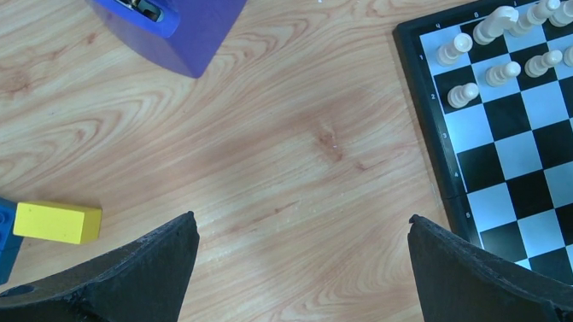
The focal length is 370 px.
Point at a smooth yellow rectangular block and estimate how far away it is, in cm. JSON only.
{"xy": [56, 222], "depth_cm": 27.1}
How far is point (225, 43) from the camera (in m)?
0.299
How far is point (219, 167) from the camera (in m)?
0.299
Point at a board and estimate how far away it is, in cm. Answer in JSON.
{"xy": [545, 152], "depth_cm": 28.9}
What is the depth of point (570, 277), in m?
0.291
